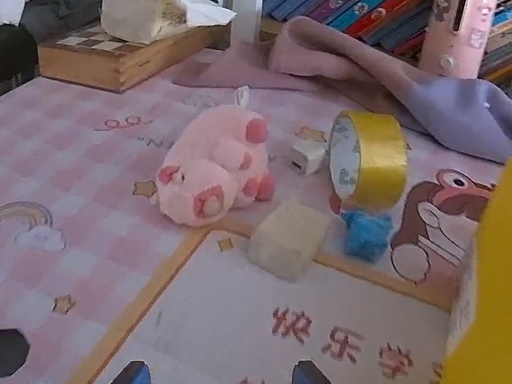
The real-world width of the cream cube is close to 5 cm.
From the camera's viewpoint, the farther of the pink plush pig and the small white plug is the small white plug.
In camera coordinates, the open yellow box has a depth of 23 cm.
